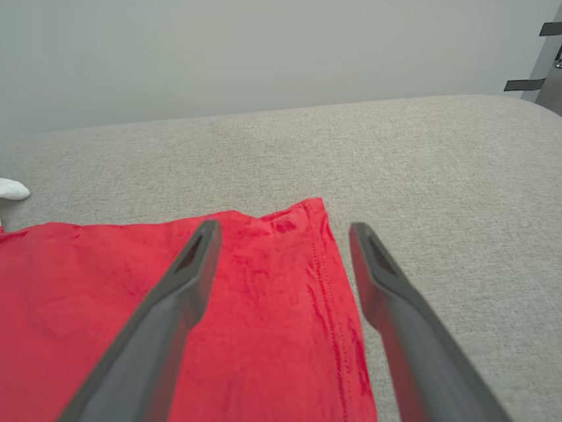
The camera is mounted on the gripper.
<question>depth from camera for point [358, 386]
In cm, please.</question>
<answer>Around 15.5 centimeters.</answer>
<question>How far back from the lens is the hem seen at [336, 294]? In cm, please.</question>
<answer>18.3 centimeters, roughly.</answer>
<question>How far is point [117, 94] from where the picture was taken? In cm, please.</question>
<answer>Depth: 54.4 centimeters.</answer>
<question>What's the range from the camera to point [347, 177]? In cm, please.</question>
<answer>Somewhere near 26.6 centimeters.</answer>
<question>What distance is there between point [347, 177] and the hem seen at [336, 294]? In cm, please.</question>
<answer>Estimated: 11.3 centimeters.</answer>
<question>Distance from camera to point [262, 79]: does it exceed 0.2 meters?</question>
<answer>yes</answer>
